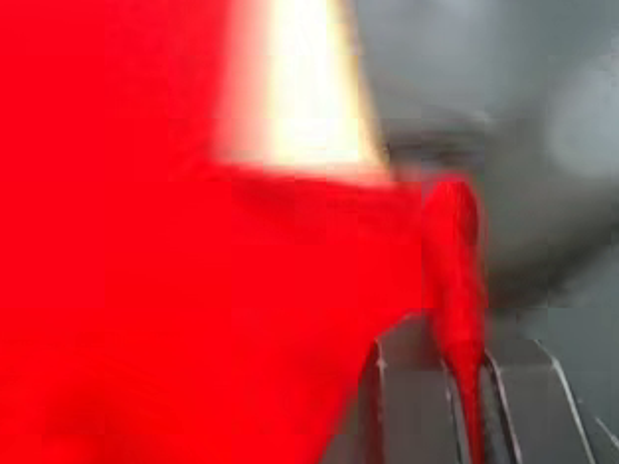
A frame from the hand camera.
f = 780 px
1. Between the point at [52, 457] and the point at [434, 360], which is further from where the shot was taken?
the point at [52, 457]
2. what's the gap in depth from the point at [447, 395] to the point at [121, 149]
approx. 10.7 cm
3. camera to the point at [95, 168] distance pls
approx. 17.4 cm
